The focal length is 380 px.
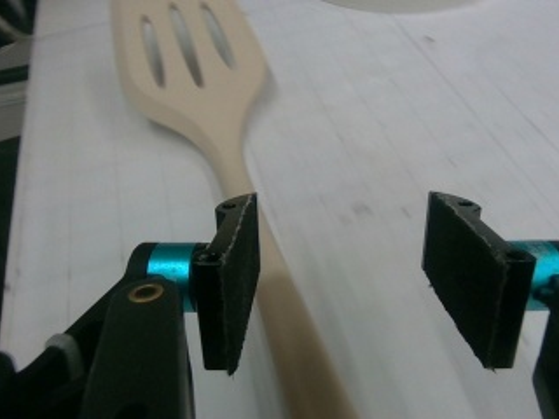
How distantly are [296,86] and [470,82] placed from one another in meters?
0.106

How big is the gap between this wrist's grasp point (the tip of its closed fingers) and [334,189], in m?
0.078

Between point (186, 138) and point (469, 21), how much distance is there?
0.689ft

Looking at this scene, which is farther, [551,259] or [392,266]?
[392,266]

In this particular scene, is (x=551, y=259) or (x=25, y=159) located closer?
(x=551, y=259)

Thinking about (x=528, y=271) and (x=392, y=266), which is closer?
(x=528, y=271)

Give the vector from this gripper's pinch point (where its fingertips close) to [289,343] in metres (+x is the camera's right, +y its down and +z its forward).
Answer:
(-0.012, 0.044, 0.033)

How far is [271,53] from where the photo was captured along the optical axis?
252 millimetres

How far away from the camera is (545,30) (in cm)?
24.4

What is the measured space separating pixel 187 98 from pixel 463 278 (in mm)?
170

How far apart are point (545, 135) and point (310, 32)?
0.533 ft

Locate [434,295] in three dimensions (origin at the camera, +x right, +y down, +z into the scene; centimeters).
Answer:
(6.4, 3.6, 15.3)

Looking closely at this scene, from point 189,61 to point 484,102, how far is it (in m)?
0.172

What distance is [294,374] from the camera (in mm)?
139

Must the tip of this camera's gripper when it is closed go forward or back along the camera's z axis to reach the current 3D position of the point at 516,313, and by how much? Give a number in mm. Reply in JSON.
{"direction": "back", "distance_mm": 44}

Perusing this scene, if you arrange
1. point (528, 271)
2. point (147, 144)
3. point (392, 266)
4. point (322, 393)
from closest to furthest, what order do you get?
point (528, 271) < point (322, 393) < point (392, 266) < point (147, 144)

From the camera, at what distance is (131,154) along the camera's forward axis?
21.2cm

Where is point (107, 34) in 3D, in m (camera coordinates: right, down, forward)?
(-0.123, -0.127, 0.280)

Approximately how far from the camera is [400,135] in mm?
203

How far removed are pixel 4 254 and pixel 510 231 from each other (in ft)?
0.783

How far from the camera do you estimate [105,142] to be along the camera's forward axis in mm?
219

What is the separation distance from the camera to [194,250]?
0.084 m

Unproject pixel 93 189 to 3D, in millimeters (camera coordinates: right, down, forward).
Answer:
(-95, -10, 200)

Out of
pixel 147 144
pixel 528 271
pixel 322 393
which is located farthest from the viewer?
pixel 147 144

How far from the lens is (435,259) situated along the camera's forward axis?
9.5 cm

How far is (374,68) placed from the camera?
23.5 centimetres

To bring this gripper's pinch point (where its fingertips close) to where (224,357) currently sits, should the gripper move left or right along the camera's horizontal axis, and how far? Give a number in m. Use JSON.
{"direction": "left", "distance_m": 0.027}
